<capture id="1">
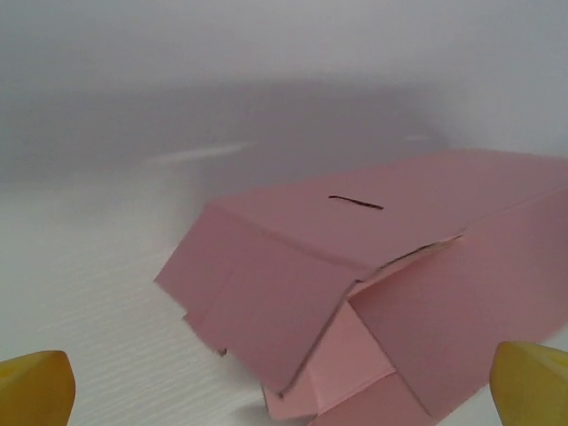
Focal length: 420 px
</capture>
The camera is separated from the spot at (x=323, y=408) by 25.3 cm.
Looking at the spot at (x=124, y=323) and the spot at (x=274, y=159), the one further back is the spot at (x=274, y=159).
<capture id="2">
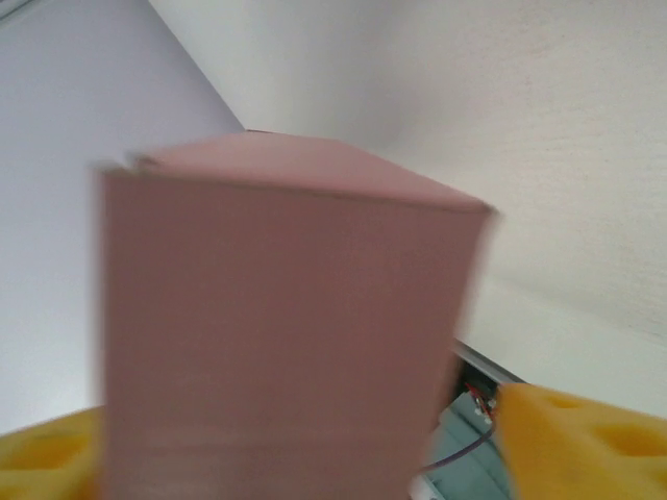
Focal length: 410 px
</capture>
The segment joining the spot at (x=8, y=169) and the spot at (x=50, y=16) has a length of 23.2 cm.
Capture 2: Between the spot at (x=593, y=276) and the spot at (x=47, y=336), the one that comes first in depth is the spot at (x=593, y=276).
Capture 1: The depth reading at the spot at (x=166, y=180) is 23.0 cm.
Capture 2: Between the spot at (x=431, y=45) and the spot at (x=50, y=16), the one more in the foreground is the spot at (x=431, y=45).
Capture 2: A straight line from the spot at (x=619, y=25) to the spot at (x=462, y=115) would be 7.7 cm long.
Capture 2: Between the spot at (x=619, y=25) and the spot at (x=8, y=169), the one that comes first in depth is the spot at (x=619, y=25).
